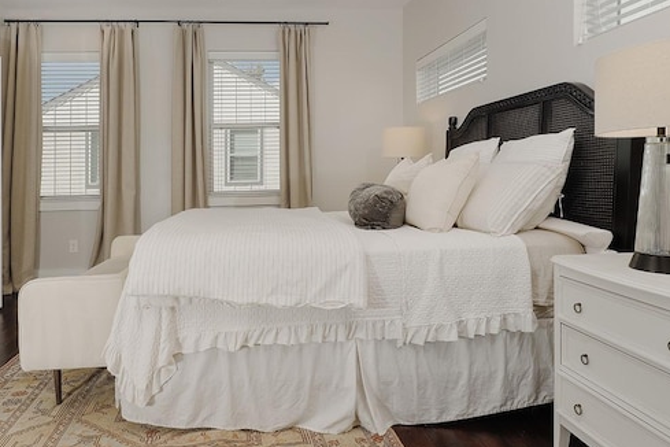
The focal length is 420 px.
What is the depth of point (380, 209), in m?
2.162
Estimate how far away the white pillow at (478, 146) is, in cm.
256.1
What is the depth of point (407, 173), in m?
2.789
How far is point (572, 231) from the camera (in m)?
1.798
